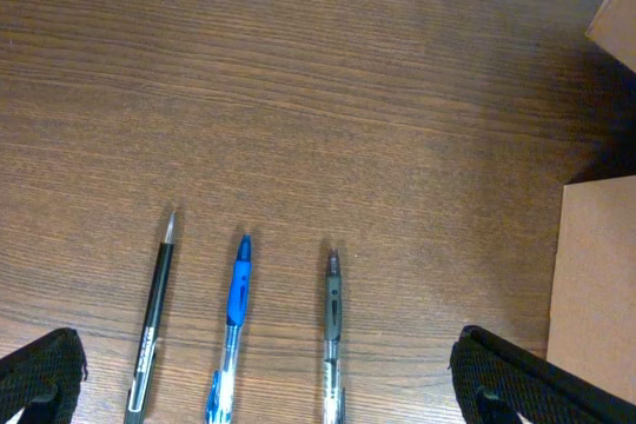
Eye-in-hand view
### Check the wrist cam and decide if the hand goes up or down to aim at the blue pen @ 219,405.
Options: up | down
down

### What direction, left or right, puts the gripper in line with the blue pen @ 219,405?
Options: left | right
left

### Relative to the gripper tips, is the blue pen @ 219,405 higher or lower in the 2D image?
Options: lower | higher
lower

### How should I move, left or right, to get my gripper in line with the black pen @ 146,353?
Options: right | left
left

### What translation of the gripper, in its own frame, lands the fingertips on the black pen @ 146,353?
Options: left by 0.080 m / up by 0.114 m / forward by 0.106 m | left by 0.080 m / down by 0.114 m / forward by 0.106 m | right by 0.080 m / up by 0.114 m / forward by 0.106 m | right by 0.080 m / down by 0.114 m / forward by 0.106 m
left by 0.080 m / down by 0.114 m / forward by 0.106 m

